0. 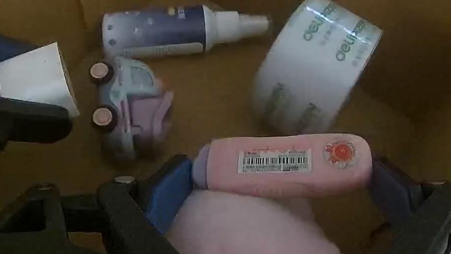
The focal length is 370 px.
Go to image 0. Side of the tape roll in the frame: right.
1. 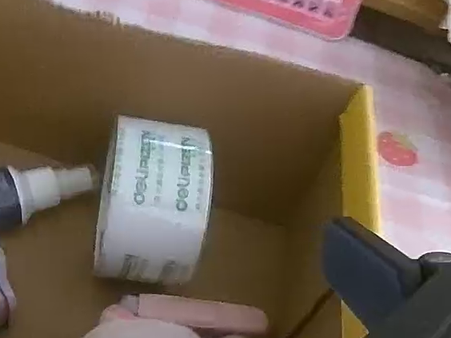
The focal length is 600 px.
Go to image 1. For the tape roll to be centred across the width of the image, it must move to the right.
